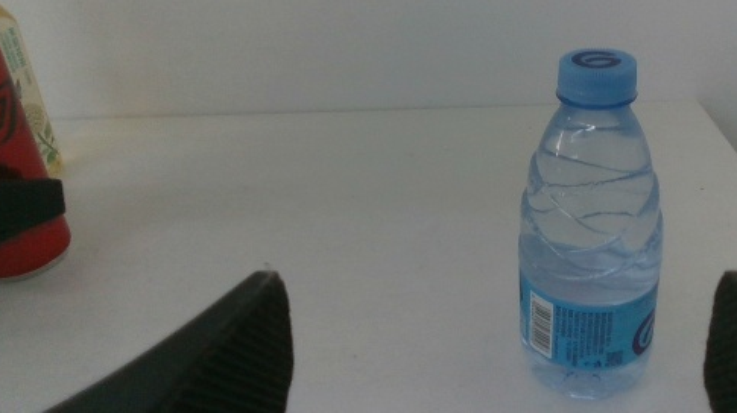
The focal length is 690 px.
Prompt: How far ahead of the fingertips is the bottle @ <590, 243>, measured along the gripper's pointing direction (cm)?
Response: 14.9 centimeters.

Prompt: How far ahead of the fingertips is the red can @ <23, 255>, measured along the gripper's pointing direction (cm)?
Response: 27.1 centimeters.

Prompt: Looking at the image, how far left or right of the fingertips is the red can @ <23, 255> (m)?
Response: 0.278 meters to the left.

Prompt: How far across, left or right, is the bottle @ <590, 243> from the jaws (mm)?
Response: 44 millimeters to the right.

